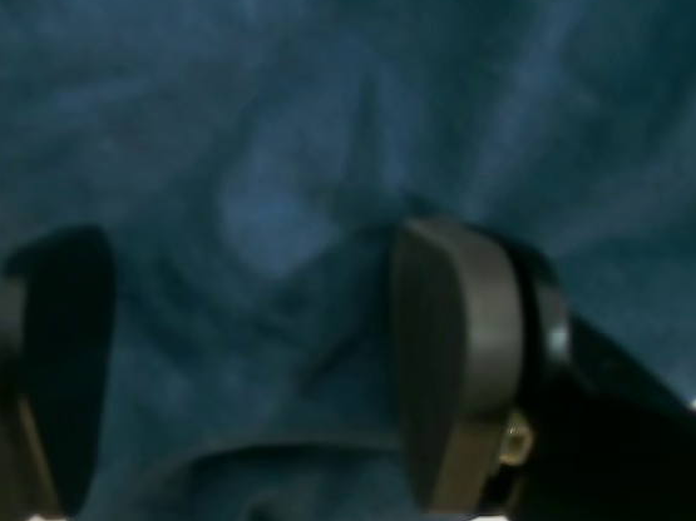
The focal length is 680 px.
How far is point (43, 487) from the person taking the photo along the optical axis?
84mm

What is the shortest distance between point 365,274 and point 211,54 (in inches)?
1.64

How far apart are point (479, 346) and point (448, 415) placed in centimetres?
1.1

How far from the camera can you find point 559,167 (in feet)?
0.354

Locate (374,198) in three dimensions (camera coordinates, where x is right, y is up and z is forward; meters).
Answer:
(0.004, 0.010, 0.109)

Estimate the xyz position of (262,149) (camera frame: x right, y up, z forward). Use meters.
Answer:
(-0.013, 0.017, 0.105)

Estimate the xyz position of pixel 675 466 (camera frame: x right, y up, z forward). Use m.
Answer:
(0.032, -0.020, 0.070)

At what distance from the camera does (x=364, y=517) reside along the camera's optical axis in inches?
4.76

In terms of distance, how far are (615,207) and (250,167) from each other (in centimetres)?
5.6

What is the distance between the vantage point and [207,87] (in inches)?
4.10

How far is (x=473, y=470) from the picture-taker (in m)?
0.086

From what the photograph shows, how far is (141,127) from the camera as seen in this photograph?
10.5cm

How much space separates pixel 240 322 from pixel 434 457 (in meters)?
0.040

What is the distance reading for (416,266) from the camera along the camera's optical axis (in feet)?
0.315

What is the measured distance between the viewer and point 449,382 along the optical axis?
84 mm

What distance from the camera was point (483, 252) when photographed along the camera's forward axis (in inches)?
3.37
